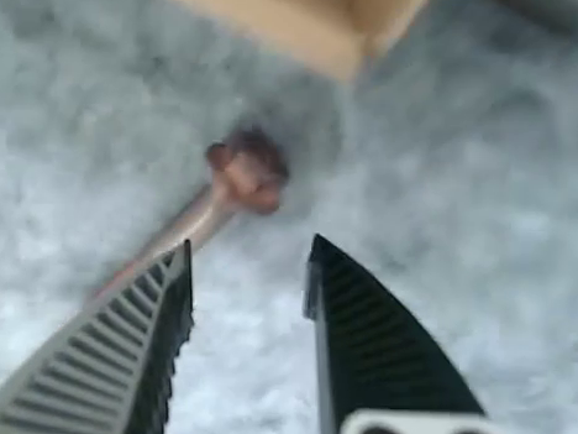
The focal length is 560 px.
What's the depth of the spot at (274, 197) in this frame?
Estimated at 0.143 m.
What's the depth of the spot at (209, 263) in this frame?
Estimated at 0.159 m.
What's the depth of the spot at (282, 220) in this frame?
Estimated at 0.153 m.
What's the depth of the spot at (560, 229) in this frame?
Estimated at 0.147 m.
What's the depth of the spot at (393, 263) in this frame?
Estimated at 0.157 m.
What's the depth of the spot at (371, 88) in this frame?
Estimated at 0.134 m.
